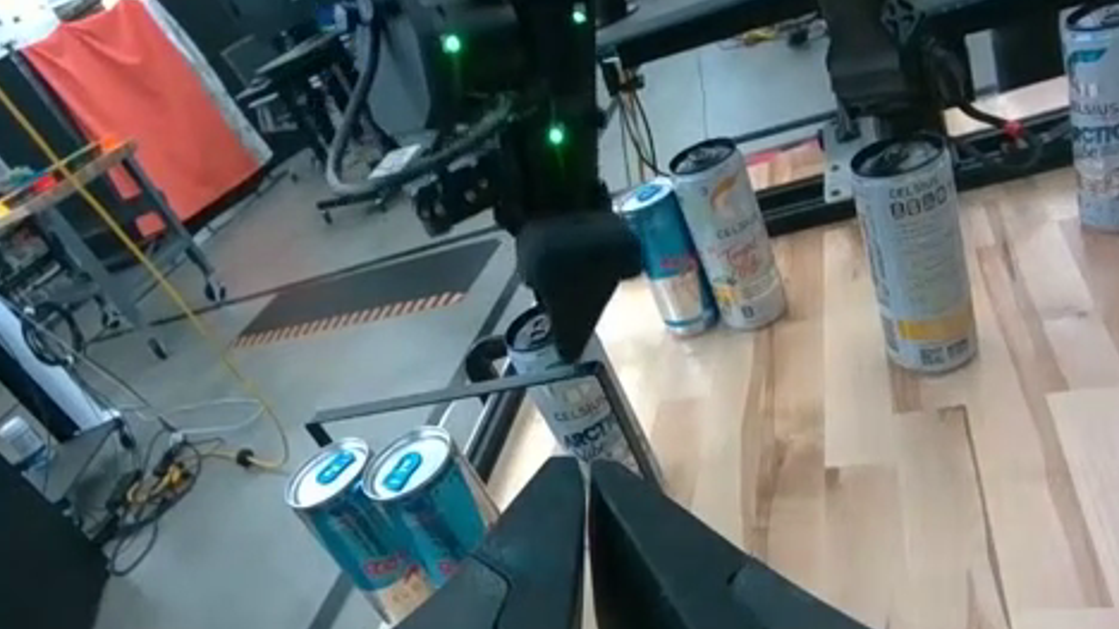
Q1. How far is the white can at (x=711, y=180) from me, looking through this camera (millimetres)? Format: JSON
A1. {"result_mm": 589}

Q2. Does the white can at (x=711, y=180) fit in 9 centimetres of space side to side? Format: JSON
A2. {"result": true}

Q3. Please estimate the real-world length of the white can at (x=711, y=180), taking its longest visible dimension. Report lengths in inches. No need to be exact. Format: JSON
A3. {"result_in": 6}

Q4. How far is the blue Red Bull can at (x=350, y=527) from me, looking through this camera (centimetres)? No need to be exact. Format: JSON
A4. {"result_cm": 40}

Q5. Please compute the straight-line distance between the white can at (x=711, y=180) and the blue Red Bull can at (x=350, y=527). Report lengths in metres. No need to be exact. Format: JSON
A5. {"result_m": 0.37}

